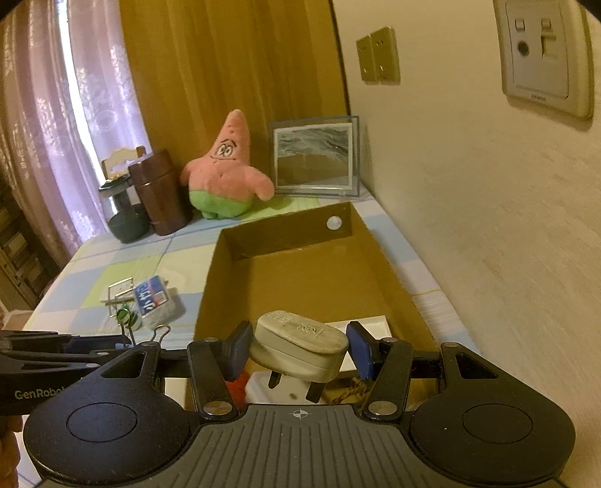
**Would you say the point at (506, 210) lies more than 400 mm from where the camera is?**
Nope

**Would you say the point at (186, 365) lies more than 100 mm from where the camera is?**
Nope

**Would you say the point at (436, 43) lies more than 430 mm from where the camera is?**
Nope

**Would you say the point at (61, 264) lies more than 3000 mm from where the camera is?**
Nope

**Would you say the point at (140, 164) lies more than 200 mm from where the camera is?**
Yep

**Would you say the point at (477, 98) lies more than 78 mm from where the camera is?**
Yep

